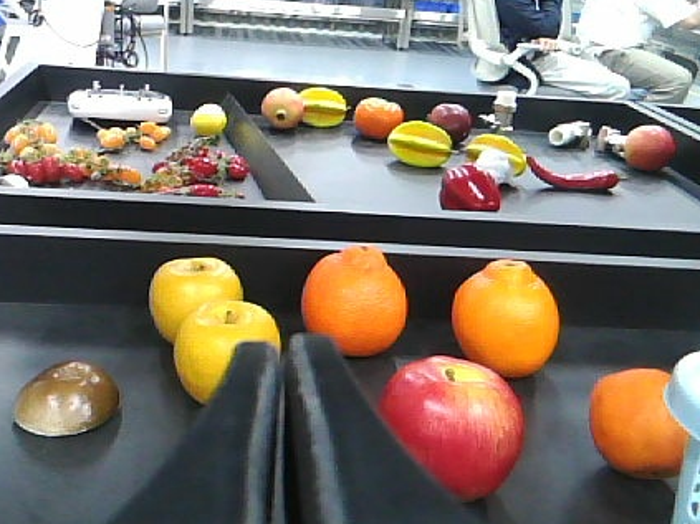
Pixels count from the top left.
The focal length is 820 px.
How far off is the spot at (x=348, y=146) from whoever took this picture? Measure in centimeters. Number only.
141
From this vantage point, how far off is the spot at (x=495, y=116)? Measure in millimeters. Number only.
1493
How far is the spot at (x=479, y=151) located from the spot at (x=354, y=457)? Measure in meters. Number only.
1.23
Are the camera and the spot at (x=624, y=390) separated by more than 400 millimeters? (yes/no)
Yes
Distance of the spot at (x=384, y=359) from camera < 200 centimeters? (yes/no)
Yes
